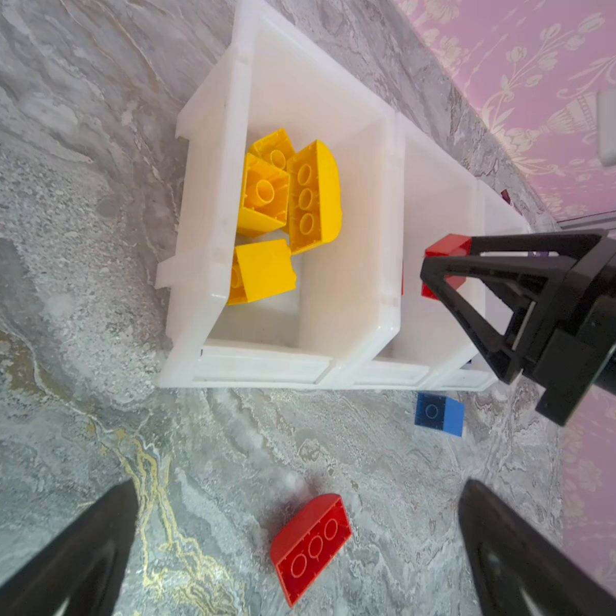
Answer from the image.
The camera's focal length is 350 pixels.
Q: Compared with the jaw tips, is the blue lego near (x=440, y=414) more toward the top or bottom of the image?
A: top
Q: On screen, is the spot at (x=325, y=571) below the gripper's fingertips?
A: yes
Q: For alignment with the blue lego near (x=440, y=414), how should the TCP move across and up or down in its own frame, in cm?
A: right: 14.6 centimeters / down: 16.1 centimeters
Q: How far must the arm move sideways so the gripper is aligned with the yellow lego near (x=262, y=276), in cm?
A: left: 1.9 centimeters
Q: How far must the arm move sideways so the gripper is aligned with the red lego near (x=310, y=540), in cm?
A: right: 1.0 centimeters
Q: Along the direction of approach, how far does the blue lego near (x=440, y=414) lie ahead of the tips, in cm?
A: 19.9 centimeters
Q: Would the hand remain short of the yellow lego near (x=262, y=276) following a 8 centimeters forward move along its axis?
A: yes
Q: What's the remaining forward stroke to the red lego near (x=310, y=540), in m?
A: 0.083 meters
